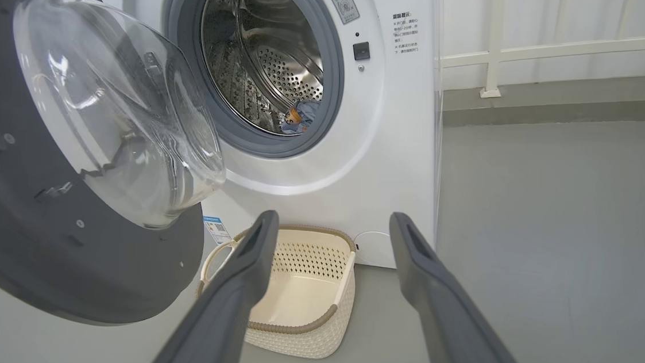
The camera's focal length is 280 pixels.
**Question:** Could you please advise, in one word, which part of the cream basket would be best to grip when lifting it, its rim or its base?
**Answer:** Rim

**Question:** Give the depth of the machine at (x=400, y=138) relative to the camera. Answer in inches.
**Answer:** About 16.0 inches

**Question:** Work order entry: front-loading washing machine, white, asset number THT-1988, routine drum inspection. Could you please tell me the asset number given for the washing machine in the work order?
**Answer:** The washing machine's asset number is THT-1988.

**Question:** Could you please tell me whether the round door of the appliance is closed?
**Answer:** No, it is open.

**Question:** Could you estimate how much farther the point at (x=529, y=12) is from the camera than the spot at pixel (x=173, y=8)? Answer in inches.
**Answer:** About 18.6 inches

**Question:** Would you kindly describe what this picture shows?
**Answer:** A gripper is in front of a white front-loading washing machine with its door open, a few items of fabric inside its drum, and a cream basket on the grey floor below.

